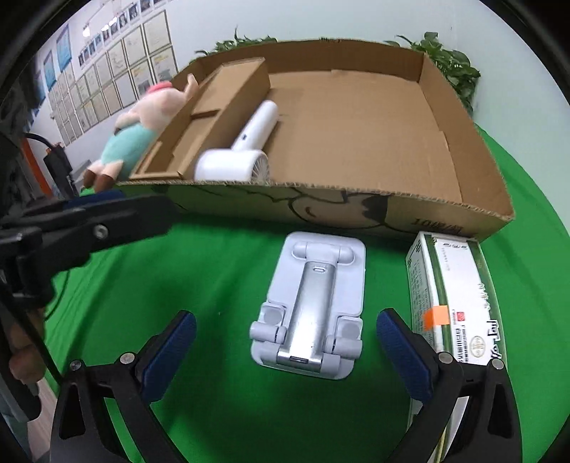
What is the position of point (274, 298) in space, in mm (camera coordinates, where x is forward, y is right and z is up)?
(139, -5, -33)

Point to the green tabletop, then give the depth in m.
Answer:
[220, 264], 0.164 m

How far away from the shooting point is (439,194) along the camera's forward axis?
0.558ft

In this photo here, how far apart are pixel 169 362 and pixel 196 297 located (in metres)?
0.080

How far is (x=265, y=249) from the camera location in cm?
17.0

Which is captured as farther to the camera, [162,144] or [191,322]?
[162,144]

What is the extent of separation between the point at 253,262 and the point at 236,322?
47mm

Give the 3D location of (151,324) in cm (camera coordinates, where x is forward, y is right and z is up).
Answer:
(14.2, -10.3, -6.1)

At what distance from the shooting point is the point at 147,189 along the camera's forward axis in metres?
0.165

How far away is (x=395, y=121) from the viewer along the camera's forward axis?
21.3 centimetres

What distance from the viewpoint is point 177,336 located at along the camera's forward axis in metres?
0.085

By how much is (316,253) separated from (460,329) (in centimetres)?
11.1

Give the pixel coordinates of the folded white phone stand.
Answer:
(313, 306)

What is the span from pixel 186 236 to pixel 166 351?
0.124 meters

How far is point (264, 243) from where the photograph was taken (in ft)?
0.564

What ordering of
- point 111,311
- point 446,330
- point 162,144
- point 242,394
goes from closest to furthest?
point 446,330
point 242,394
point 111,311
point 162,144

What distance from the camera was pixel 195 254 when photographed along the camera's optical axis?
169 mm

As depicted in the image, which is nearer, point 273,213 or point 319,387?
point 319,387

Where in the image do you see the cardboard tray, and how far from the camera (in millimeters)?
(356, 210), 137 millimeters

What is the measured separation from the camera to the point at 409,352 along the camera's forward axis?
7.3 centimetres
